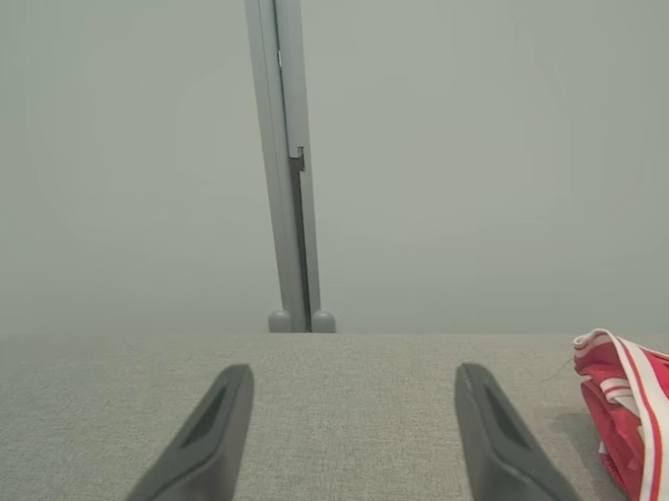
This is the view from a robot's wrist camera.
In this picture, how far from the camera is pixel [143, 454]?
32.5 centimetres

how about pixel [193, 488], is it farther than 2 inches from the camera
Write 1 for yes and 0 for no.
1

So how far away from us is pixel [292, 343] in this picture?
48.6 centimetres

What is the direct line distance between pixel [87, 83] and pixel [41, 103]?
8.2 centimetres

